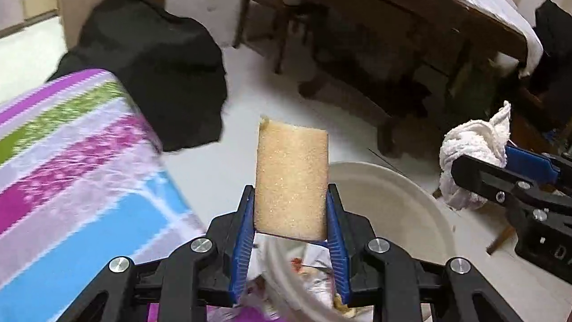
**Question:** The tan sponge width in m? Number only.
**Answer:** 0.030

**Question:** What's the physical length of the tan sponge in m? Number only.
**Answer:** 0.047

